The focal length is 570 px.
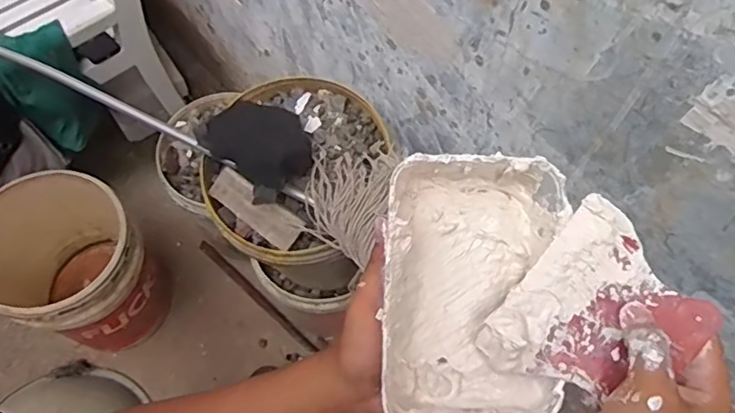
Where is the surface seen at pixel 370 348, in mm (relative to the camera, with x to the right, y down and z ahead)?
(2, 92, 368)

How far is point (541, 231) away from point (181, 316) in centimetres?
137.0

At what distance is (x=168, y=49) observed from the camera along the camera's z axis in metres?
1.946

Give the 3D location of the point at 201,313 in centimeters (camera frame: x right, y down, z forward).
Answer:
(-45.9, 29.7, 158.7)

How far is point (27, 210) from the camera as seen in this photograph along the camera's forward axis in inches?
51.46

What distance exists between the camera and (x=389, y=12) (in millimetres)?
869

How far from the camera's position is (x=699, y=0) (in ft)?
1.591

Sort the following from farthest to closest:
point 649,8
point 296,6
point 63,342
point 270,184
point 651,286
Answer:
point 63,342
point 296,6
point 270,184
point 649,8
point 651,286

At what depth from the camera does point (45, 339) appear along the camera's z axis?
60.58 inches

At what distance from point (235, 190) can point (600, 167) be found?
536 millimetres

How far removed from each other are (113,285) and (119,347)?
16.35 inches

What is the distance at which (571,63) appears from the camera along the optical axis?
0.637 meters

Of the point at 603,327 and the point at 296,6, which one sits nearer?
the point at 603,327

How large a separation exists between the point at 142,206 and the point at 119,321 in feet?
1.636

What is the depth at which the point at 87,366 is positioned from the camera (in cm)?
150.0

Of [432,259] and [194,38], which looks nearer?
[432,259]

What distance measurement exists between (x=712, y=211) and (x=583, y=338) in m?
0.345

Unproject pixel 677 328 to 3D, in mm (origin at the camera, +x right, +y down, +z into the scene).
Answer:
(190, 75, 349)

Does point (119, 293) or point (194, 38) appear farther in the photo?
point (194, 38)

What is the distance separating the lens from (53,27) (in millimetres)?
1316

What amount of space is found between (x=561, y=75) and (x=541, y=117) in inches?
3.19

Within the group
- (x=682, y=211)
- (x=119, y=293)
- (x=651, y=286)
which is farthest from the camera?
(x=119, y=293)

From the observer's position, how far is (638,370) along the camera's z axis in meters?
0.321
